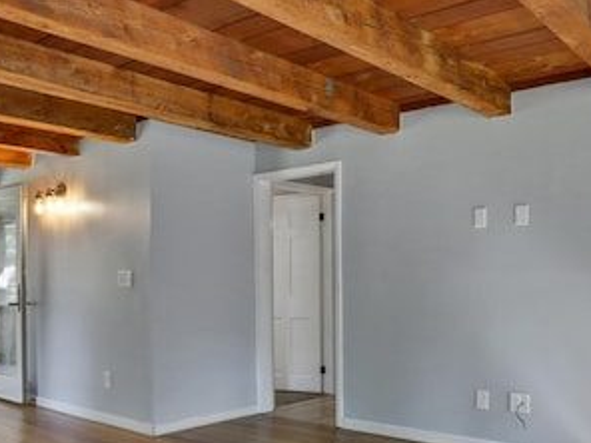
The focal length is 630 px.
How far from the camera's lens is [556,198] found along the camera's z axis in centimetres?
364

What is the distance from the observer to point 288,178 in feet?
17.1

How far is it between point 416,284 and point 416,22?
6.12 ft

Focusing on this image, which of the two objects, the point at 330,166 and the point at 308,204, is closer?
the point at 330,166

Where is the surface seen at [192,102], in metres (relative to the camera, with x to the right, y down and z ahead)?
(-0.61, -0.72, 4.20)

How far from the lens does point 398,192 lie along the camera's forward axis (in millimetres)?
4442

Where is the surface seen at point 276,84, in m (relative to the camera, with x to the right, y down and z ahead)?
(-0.08, -0.72, 3.55)

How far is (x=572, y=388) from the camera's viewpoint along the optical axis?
136 inches

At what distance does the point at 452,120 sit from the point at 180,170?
210 centimetres

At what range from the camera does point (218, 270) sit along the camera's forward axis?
519cm

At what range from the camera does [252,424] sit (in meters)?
4.92

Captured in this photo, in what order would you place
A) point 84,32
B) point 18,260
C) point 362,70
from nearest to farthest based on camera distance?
point 84,32
point 362,70
point 18,260

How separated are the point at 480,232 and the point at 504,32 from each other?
1346mm

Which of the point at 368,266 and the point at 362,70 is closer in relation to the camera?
the point at 362,70

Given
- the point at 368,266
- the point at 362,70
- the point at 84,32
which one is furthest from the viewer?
the point at 368,266

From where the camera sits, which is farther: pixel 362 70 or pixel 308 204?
pixel 308 204

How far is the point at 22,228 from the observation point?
6.28 metres

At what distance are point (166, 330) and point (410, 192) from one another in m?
2.07

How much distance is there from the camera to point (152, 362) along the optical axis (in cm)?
476

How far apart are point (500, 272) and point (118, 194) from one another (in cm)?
300

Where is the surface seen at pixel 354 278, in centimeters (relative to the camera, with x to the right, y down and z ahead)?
(45, 43, 466)

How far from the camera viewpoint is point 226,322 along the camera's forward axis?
5.20 m

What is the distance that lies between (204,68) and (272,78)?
45 centimetres
